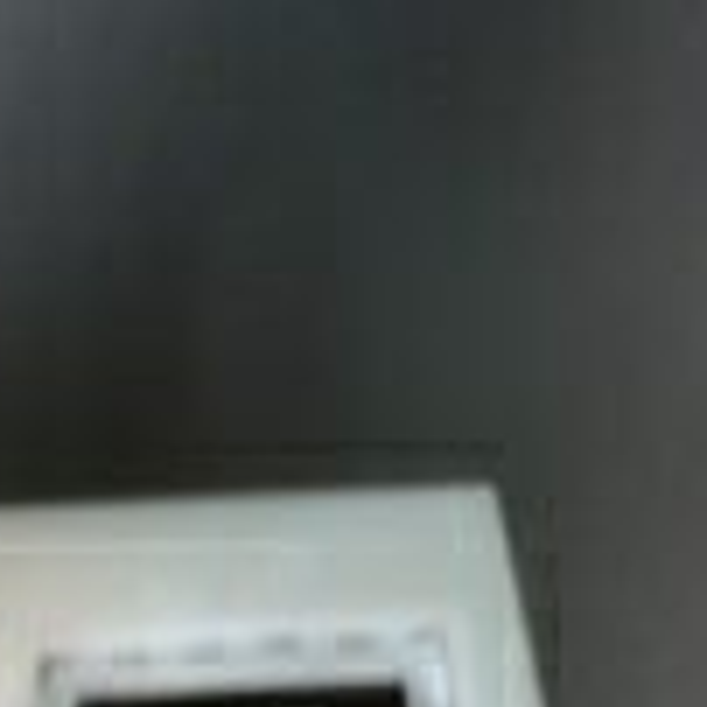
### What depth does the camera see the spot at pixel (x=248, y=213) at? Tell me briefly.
From the lens, the spot at pixel (x=248, y=213) is about 5.1 in away.

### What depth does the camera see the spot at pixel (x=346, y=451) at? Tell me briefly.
From the lens, the spot at pixel (x=346, y=451) is about 5.3 in away.

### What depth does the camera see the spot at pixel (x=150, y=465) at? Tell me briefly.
From the lens, the spot at pixel (x=150, y=465) is about 5.2 in away.

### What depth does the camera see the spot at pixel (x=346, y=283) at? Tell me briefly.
From the lens, the spot at pixel (x=346, y=283) is about 5.1 in away.

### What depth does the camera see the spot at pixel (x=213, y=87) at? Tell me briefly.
From the lens, the spot at pixel (x=213, y=87) is about 4.9 in away.

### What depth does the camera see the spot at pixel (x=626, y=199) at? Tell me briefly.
From the lens, the spot at pixel (x=626, y=199) is about 5.2 in away.

